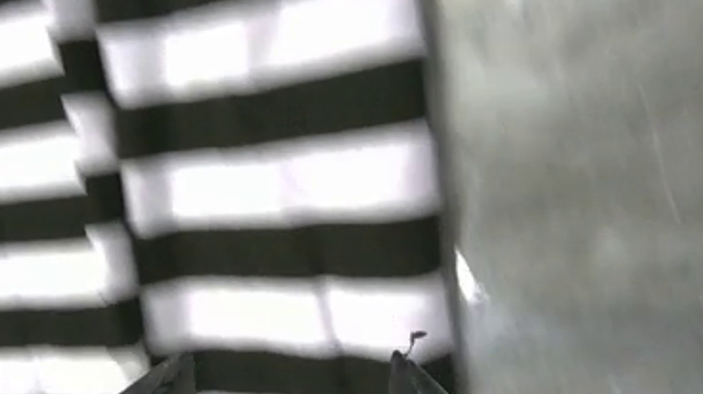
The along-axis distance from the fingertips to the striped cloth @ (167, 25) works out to 4 inches.
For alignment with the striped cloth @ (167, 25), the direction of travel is left.
